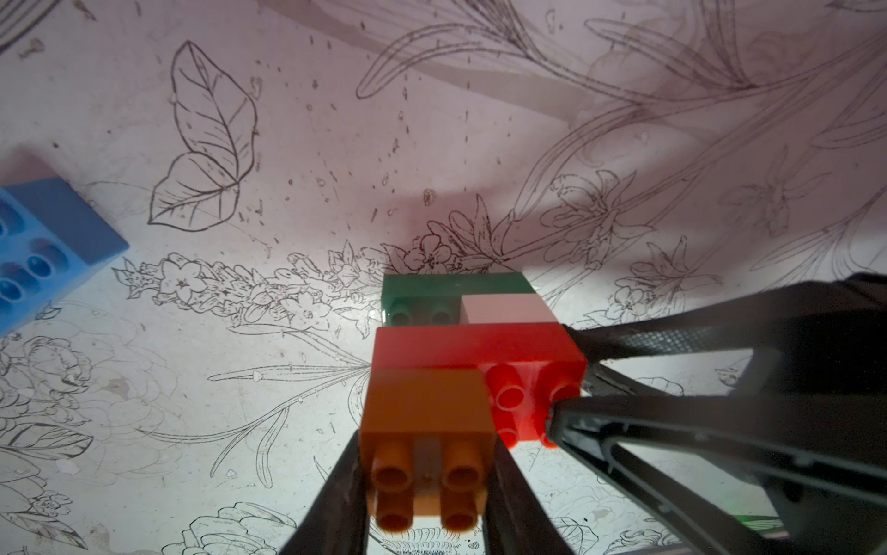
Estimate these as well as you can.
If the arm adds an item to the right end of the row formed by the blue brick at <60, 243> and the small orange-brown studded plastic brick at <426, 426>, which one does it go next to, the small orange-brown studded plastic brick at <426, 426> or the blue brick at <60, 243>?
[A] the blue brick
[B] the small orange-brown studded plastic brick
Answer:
B
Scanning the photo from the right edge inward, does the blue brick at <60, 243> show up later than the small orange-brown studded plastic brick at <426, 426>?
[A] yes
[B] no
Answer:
A
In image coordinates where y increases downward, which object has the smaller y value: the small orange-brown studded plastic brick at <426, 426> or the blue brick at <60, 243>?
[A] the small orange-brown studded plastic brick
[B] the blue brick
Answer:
B
